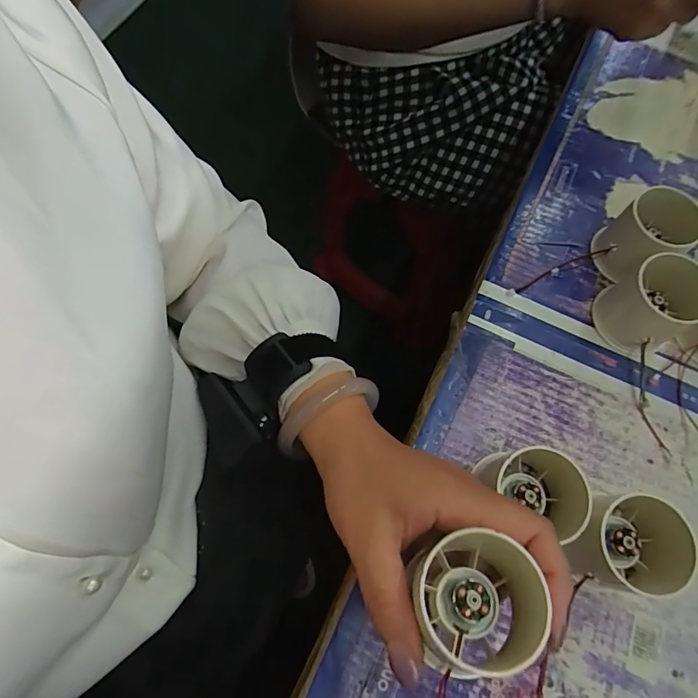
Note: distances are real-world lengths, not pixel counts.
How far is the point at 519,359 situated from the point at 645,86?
1.065 feet

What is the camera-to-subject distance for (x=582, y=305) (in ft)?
1.068

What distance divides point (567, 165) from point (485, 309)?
16.2 centimetres

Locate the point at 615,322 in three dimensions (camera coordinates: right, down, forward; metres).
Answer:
(0.185, -0.018, 0.301)

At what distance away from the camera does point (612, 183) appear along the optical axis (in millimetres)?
369

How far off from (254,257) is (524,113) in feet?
1.377

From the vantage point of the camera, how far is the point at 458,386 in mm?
299

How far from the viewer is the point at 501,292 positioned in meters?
0.328

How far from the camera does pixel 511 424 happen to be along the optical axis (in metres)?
0.291

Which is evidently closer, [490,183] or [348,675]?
[348,675]

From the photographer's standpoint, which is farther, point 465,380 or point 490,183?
point 490,183

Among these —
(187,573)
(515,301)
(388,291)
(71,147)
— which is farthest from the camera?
(388,291)

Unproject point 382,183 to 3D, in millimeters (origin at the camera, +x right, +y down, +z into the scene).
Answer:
(46, -223, 605)

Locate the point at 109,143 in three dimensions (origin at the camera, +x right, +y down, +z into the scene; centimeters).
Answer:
(-9.9, -8.5, 19.1)

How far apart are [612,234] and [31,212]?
1.161 feet

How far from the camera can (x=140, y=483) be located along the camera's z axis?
0.746ft

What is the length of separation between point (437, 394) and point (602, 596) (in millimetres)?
154

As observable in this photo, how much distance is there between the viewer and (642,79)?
42.3 cm

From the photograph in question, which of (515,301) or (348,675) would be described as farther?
(515,301)

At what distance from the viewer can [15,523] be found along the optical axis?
18.2cm

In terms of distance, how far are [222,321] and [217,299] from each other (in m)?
0.014

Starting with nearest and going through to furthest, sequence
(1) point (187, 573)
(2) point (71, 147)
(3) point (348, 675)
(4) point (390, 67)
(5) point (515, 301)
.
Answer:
1. (2) point (71, 147)
2. (3) point (348, 675)
3. (1) point (187, 573)
4. (5) point (515, 301)
5. (4) point (390, 67)

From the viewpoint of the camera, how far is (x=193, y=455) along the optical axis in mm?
301
